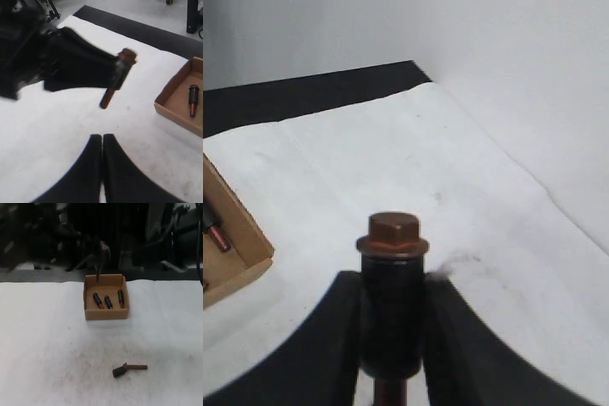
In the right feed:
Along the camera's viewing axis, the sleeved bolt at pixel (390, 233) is 11.3 cm out.
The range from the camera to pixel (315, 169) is 50.6 cm.
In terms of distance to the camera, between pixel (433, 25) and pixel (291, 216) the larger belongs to pixel (433, 25).
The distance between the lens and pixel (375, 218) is 11.9 cm.
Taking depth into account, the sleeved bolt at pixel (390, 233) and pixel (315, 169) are 41.0 cm apart.
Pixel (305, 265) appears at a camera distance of 41.6 cm.
